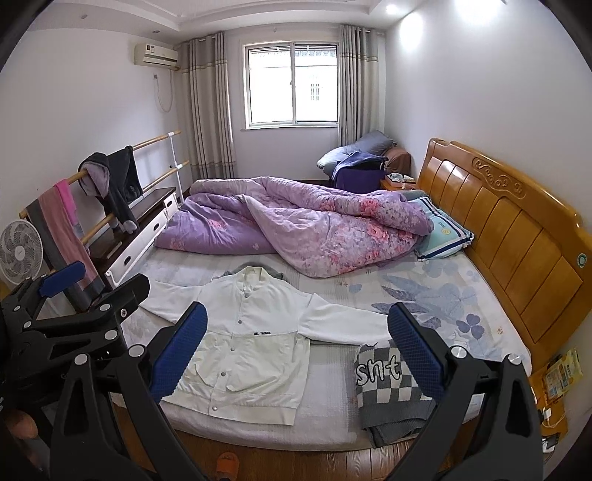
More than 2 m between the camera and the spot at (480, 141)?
No

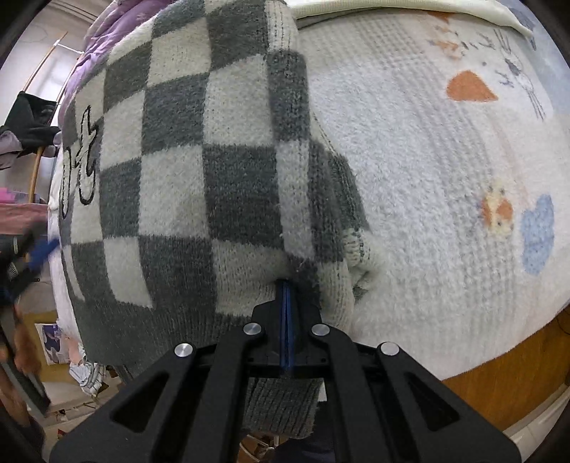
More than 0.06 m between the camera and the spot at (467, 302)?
Yes

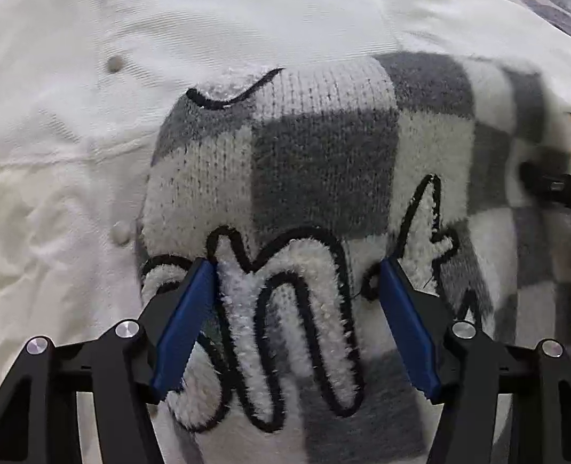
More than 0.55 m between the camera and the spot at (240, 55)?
No

